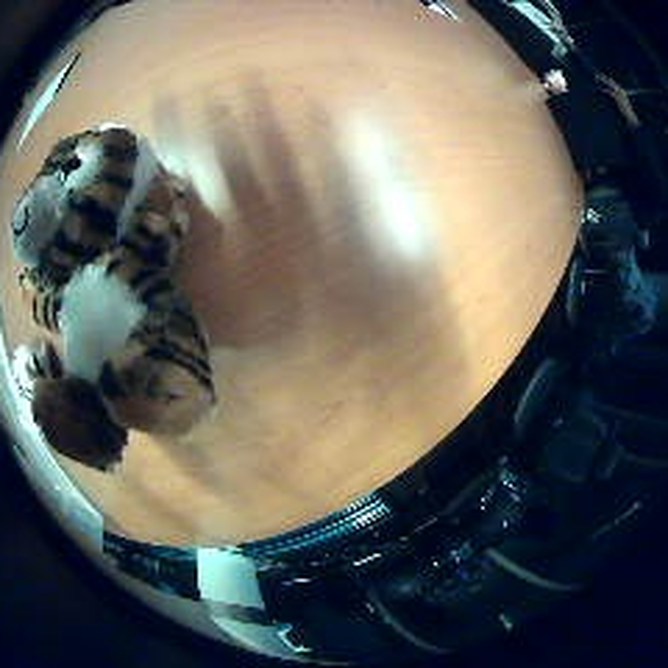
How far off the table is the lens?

~5.1 inches

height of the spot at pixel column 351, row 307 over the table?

~0.0 inches

